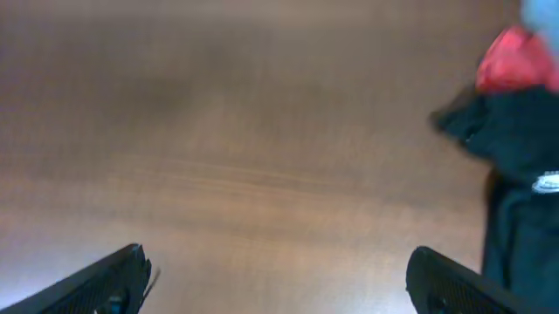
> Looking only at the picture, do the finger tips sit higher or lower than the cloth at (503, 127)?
lower
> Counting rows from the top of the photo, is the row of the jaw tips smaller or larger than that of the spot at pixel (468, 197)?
larger
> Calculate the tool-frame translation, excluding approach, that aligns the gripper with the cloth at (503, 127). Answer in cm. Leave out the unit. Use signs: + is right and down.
27, 4
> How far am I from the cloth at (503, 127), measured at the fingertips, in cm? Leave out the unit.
38
